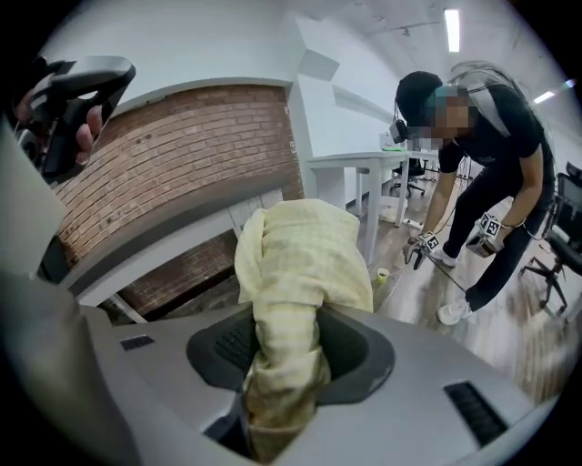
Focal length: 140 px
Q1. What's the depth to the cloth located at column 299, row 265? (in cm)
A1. 9.1 cm

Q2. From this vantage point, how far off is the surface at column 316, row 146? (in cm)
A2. 96.7 cm

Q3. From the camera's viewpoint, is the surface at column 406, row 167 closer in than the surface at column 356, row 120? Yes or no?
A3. Yes

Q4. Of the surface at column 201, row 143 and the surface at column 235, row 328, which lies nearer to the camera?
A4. The surface at column 235, row 328

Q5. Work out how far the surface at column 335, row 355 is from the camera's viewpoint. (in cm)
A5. 6.7 cm

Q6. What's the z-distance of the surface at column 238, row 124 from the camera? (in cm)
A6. 75.9 cm

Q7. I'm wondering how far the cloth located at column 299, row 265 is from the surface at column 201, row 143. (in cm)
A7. 100.8 cm

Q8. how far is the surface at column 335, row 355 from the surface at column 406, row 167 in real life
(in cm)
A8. 139.0 cm

